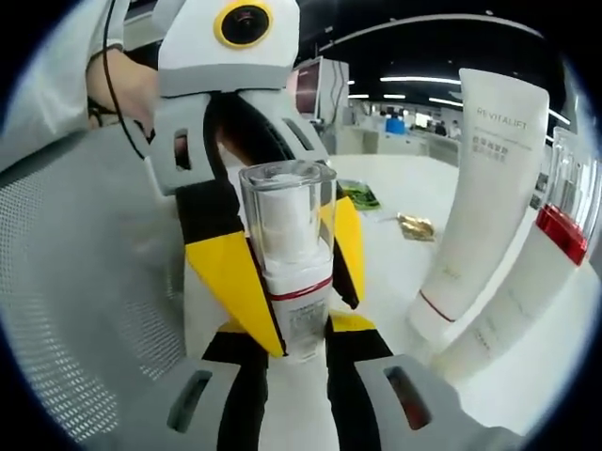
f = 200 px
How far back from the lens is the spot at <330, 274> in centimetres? 7.7 cm
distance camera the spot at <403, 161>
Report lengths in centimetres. 71.6 cm
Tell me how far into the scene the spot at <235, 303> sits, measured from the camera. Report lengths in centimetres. 6.1 cm
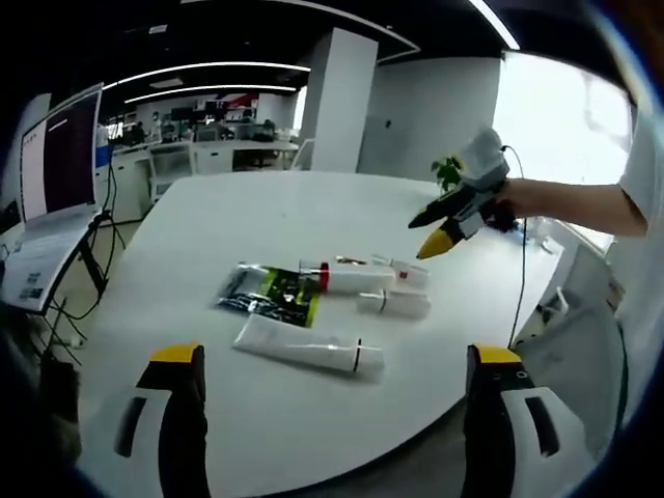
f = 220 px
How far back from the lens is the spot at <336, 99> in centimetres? 241.4 cm
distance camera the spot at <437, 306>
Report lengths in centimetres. 36.7 cm
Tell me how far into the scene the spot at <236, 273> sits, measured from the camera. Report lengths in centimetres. 36.2 cm
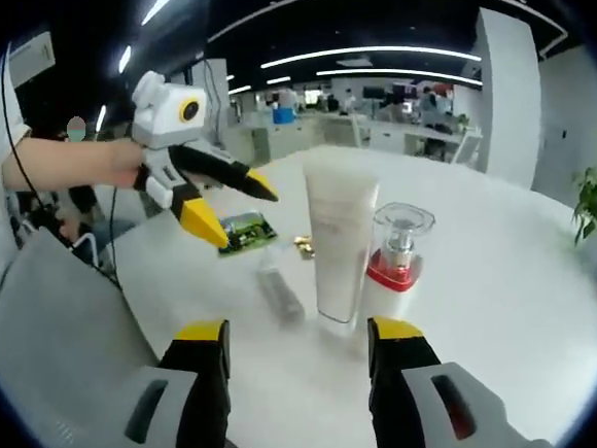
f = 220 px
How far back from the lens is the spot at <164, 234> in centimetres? 47.7 cm
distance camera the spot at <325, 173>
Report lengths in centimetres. 15.7 cm
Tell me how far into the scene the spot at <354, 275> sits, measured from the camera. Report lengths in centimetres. 17.8 cm
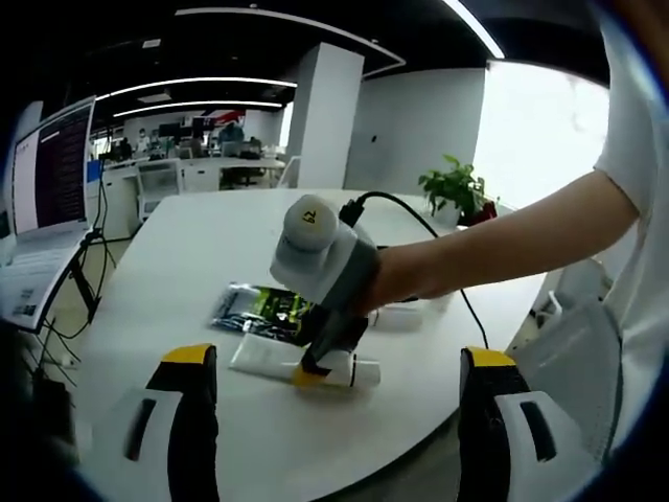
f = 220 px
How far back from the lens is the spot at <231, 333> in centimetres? 28.3 cm
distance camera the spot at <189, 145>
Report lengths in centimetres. 324.0 cm
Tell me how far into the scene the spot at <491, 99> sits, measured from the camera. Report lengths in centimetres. 167.3 cm
